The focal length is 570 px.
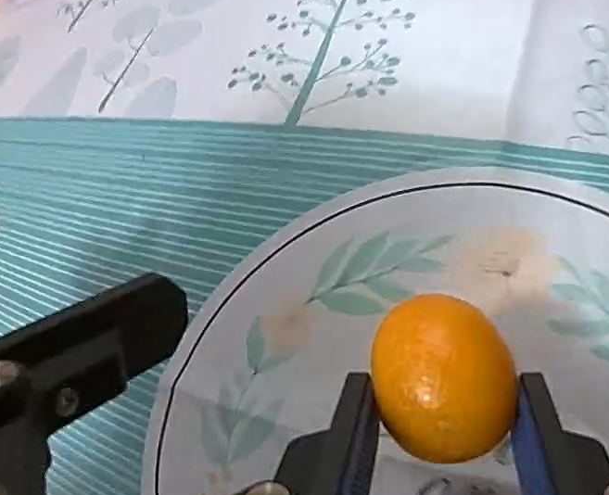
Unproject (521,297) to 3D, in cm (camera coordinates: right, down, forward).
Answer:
(6.4, 1.5, 15.8)

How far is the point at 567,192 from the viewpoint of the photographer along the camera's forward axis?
167 mm

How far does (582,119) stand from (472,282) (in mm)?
73

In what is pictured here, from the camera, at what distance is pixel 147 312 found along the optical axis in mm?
107

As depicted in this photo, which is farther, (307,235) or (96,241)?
(96,241)

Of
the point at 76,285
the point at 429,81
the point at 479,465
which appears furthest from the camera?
the point at 76,285

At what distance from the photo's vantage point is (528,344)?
0.496 feet

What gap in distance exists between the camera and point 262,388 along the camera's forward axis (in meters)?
0.179

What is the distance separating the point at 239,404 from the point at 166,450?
33 mm

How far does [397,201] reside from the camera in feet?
0.625

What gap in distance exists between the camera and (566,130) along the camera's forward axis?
17.7cm

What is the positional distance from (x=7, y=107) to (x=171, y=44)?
14.5cm

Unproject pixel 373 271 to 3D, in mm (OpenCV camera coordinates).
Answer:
(22, 8, 182)

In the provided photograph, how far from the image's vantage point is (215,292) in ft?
0.667

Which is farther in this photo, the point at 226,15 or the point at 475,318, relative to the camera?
the point at 226,15

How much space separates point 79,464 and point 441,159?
0.177 m

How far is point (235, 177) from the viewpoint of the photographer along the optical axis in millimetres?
225

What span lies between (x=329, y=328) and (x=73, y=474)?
11.8 centimetres

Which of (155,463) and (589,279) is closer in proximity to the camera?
(589,279)

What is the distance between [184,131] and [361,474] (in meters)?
0.196

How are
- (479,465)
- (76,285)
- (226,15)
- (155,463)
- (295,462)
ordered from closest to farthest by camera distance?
(295,462) → (479,465) → (155,463) → (76,285) → (226,15)

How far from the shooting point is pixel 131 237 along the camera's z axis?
23.4 centimetres

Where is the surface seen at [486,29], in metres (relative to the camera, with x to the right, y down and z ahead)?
(0.072, -0.091, 0.212)
